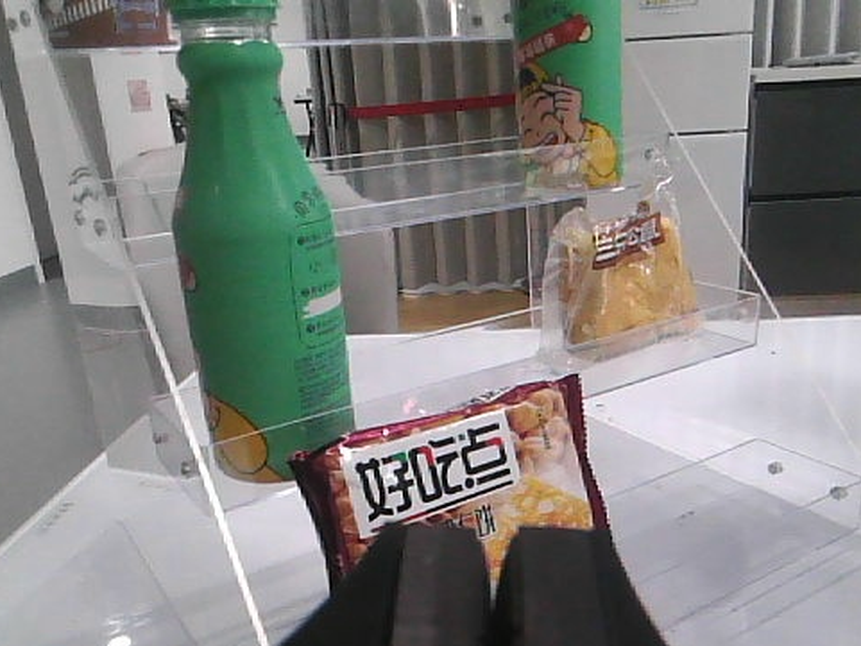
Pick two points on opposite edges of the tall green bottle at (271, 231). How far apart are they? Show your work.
Actual span: about 6.5 cm
Edge pixels: (176, 250), (334, 220)
Span in the image = sqrt((334 - 176)^2 + (250 - 220)^2) = 161 px
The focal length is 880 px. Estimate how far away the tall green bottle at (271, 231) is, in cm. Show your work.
Distance = focal length * actual span / span in the image = 880 * 6.5 / 161 = 35.5 cm
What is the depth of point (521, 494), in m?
0.390
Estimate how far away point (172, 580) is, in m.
0.505
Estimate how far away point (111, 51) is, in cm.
44.4
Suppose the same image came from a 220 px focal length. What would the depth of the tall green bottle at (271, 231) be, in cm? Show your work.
Distance = focal length * actual span / span in the image = 220 * 6.5 / 161 = 8.9 cm
